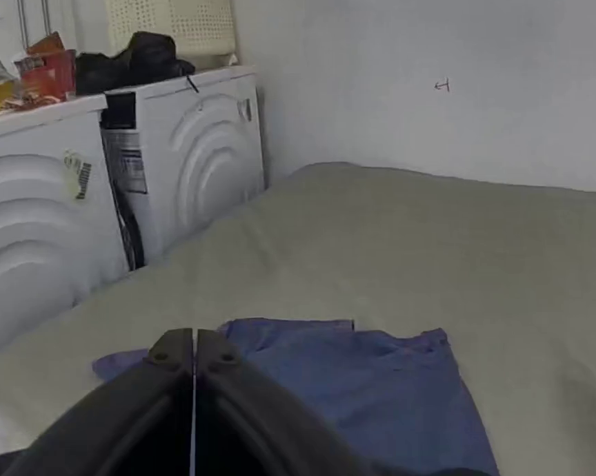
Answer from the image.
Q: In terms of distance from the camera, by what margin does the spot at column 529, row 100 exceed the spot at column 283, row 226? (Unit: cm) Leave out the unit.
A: 13.2
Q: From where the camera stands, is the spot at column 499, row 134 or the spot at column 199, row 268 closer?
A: spot at column 199, row 268
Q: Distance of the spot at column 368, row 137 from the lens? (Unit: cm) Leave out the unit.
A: 126.3
